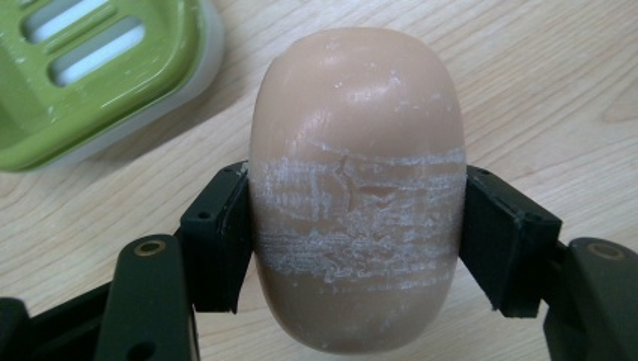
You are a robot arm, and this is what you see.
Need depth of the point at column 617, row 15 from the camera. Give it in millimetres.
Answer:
around 118 mm
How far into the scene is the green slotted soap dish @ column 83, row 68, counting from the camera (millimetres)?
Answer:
around 124 mm
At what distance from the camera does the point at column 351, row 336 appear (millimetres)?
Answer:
around 77 mm
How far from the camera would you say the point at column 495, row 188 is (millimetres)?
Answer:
around 75 mm
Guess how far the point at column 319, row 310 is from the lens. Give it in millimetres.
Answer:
around 76 mm
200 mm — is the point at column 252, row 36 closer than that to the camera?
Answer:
yes
